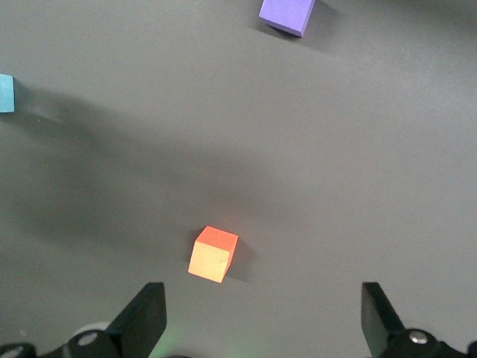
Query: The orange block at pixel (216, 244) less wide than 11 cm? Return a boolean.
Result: true
